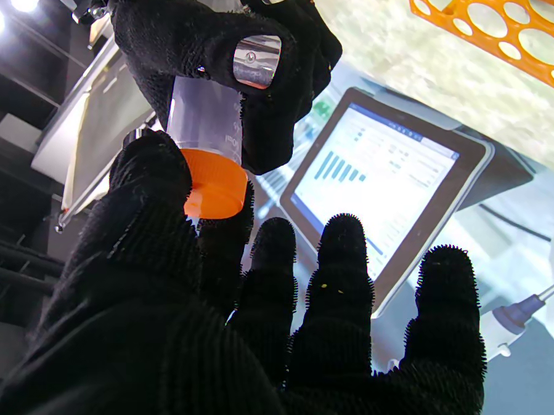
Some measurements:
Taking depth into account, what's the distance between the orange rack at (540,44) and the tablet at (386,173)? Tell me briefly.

The Euclidean distance from the orange rack at (540,44) to the tablet at (386,173) measures 55.2 cm.

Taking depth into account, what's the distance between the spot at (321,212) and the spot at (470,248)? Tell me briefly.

The Euclidean distance from the spot at (321,212) to the spot at (470,248) measures 30.6 cm.

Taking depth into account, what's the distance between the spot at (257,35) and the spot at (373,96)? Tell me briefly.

The Euclidean distance from the spot at (257,35) to the spot at (373,96) measures 85.1 cm.

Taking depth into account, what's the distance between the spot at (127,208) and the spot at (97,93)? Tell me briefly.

The Euclidean distance from the spot at (127,208) to the spot at (97,93) measures 244.2 cm.

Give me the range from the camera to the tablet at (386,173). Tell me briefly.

The tablet at (386,173) appears at a camera distance of 76.1 cm.

